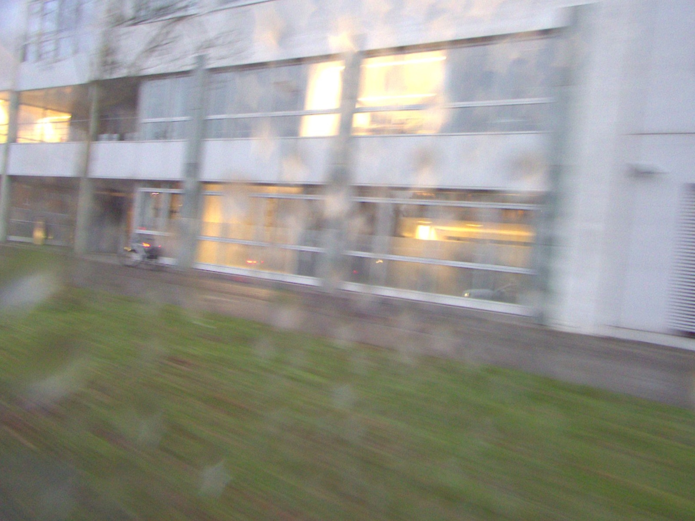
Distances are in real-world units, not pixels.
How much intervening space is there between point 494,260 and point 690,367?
14.4 ft

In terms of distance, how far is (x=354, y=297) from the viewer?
37.2ft

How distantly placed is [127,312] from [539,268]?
27.0 feet

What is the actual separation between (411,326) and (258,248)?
685 cm

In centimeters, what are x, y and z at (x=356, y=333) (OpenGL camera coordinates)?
(13, -106, -642)

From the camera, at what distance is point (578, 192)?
929 centimetres

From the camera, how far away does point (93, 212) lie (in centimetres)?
1894

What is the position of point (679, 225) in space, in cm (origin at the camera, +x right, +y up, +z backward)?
(661, 66, -859)

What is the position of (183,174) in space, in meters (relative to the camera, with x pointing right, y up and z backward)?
(-5.44, 2.75, -14.27)

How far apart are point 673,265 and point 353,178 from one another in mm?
7420

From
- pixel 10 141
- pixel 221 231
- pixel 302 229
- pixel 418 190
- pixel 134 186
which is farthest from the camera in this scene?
pixel 10 141

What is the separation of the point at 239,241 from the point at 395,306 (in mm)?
5648

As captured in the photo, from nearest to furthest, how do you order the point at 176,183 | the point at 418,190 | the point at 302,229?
the point at 418,190
the point at 302,229
the point at 176,183

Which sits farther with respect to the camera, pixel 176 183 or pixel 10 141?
pixel 10 141

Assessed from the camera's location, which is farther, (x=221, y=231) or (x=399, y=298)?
(x=221, y=231)

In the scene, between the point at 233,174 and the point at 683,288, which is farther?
the point at 233,174

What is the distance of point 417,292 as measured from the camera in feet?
36.1

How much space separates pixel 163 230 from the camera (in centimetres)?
1481

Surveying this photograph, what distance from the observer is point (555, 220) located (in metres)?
9.40

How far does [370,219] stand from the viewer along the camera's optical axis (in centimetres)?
1739

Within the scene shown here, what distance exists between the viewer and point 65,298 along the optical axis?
6.16 metres

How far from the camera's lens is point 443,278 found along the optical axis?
10805mm

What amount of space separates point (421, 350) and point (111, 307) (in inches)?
186
